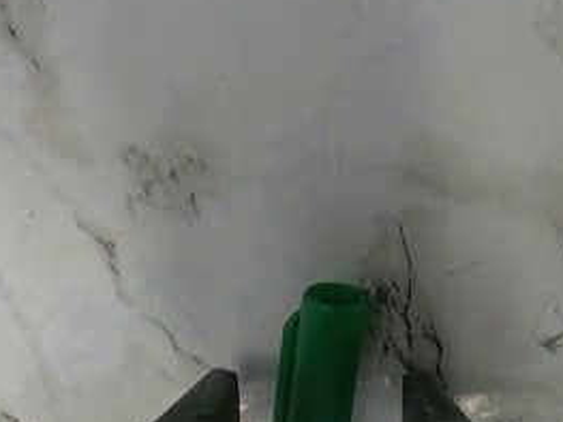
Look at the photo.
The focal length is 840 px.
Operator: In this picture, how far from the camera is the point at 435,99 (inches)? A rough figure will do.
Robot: 5 in.
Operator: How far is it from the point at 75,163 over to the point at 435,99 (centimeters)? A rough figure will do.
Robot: 6 cm.
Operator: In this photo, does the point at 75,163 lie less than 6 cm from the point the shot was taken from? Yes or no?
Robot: No.
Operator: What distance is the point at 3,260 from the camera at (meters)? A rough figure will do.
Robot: 0.16 m.
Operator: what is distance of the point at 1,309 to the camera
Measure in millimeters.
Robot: 160 mm.
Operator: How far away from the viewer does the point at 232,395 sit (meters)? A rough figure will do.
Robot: 0.13 m.
